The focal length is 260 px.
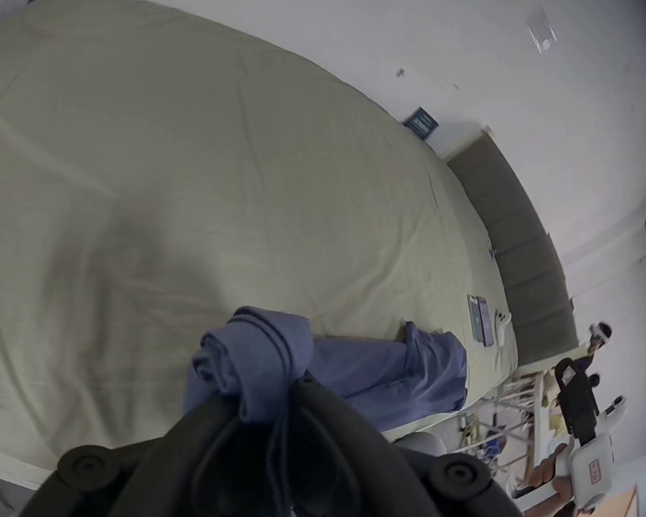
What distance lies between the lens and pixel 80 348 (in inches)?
5.50

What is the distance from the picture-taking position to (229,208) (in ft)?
0.965

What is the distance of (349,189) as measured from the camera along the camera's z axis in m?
0.482

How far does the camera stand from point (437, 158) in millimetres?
1181

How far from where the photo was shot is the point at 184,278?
22.8cm

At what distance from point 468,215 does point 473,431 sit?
1447 mm

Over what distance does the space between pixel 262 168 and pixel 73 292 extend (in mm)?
294

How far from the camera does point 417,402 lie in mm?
327

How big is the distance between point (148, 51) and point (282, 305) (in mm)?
535

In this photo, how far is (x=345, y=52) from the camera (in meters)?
0.815

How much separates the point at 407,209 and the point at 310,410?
1.998ft

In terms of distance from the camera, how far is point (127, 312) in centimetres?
18.0

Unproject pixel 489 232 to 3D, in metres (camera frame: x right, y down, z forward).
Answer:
(0.771, -0.118, 1.032)

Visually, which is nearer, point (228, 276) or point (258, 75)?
point (228, 276)

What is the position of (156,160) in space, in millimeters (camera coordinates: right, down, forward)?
(-197, -121, 251)

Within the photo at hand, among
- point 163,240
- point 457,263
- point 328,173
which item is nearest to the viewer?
point 163,240

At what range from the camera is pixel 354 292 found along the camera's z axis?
1.234 feet

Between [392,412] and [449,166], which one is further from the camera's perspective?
[449,166]

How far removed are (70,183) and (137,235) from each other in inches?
4.13

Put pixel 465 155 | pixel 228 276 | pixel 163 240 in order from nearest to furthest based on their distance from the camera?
pixel 163 240 < pixel 228 276 < pixel 465 155

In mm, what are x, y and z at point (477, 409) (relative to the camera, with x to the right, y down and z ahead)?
(1085, 991, 1361)

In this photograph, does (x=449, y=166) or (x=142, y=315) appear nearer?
(x=142, y=315)

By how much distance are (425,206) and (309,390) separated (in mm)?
728
